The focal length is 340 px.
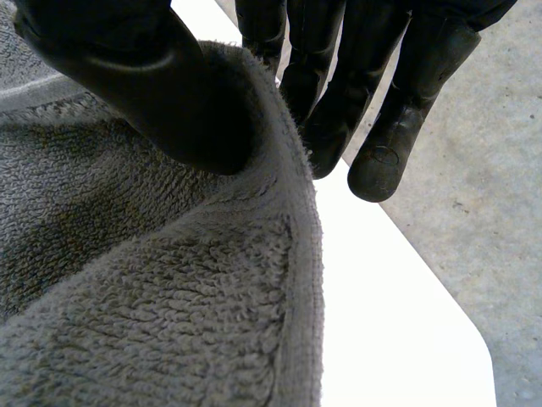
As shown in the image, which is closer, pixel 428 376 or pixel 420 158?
pixel 428 376

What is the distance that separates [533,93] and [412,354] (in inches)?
15.87

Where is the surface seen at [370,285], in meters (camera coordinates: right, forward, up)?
(0.136, 0.442, -0.112)

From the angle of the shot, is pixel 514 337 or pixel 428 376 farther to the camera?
pixel 514 337

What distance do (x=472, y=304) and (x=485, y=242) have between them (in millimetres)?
120

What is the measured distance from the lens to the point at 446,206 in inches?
22.37

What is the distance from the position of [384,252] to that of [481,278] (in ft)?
0.659

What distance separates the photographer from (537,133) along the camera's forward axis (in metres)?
0.483

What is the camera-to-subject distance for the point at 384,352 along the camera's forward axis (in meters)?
0.385

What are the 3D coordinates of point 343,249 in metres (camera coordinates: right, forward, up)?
(0.101, 0.446, -0.065)

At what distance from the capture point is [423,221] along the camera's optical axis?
0.595 m

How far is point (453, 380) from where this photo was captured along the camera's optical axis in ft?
1.477

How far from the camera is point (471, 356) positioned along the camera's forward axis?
0.520 m

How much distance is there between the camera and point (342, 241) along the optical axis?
1.501 feet

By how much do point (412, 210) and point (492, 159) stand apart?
0.481ft

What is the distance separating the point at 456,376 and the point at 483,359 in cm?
12.4

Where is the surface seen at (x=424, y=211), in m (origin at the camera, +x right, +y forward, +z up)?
(0.278, 0.589, -0.019)

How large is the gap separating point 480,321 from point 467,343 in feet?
0.255

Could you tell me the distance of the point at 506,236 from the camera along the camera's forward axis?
1.757 feet

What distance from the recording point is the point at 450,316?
0.544 m
